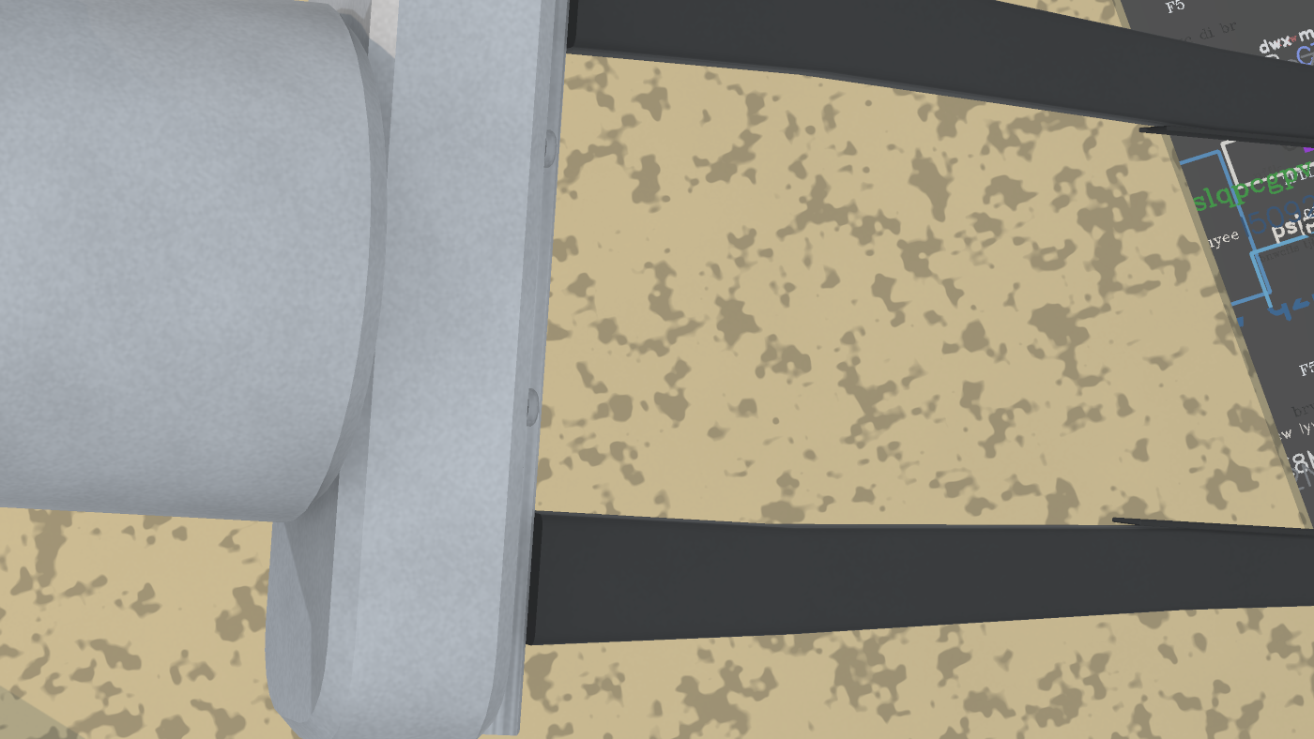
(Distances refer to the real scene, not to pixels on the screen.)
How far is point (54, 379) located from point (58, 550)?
318 mm

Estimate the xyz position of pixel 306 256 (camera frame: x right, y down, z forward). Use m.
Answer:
(-0.043, -0.014, 0.537)

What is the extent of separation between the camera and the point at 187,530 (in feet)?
2.776

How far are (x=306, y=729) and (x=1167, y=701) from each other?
1.012 feet

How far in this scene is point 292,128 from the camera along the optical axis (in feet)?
1.771

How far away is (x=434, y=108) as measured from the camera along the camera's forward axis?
557mm

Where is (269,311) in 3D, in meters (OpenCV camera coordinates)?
(-0.048, -0.007, 0.536)

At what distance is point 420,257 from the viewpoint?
557 millimetres

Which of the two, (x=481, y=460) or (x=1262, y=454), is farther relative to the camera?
(x=1262, y=454)

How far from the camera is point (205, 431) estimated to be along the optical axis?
542 mm

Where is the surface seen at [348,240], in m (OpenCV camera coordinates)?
(-0.038, -0.016, 0.539)

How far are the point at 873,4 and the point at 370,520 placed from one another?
0.102 metres

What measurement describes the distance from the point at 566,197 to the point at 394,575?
31.1 cm

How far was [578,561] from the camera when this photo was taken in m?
0.578

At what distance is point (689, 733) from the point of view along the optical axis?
0.838 meters

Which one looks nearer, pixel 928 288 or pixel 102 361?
pixel 102 361

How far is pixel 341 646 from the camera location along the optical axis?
557 mm

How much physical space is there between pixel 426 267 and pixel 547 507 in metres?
0.293

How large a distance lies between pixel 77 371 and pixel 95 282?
0.012 m

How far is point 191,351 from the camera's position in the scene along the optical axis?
0.535 m
